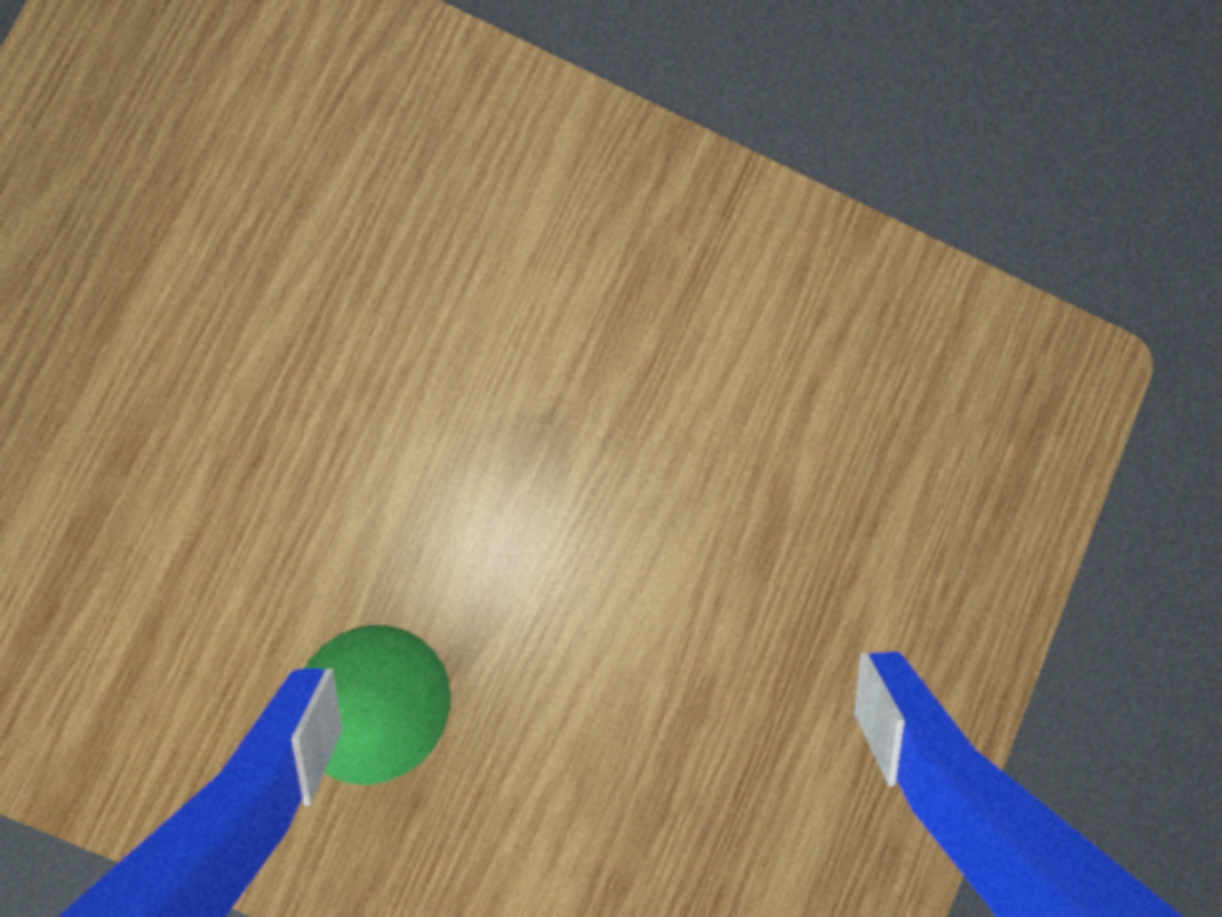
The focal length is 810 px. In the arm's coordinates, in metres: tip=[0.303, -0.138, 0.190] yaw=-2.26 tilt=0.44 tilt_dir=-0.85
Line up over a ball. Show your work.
Ball: pixel (384, 702)
Going straight down, the gripper lands at: (566, 598)
Gap right in the image ≈ -0.049 m
Gap up in the image ≈ -0.019 m
Image right, in the arm's axes = (cos(yaw), sin(yaw)) = (cos(-2.26), sin(-2.26)) = (-0.636, -0.772)
Image up, in the arm's axes = (-sin(yaw), cos(yaw)) = (0.772, -0.636)
Move = gap right · image right + gap up · image up = -0.049 · (-0.636, -0.772) + (-0.019) · (0.772, -0.636) = (0.016, 0.050) m
New position = tip + move = (0.303, -0.138) + (0.016, 0.050) = (0.319, -0.088) m
Distance to move = √(0.016² + 0.050²) = 0.052 m
Already lined up (within 0.02 m)? 0.052 ≥ 0.02, so no
